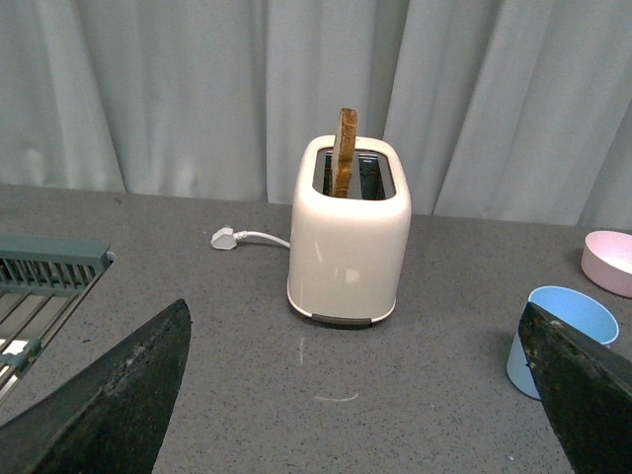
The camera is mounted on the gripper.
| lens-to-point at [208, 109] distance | 66 cm. |
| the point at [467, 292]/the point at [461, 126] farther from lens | The point at [461, 126]. |
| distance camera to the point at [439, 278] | 57 cm. |
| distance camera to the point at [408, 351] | 46 cm. |
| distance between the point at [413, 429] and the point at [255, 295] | 25 cm. |
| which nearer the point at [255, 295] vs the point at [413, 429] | The point at [413, 429]. |
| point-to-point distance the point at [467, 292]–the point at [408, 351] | 15 cm. |
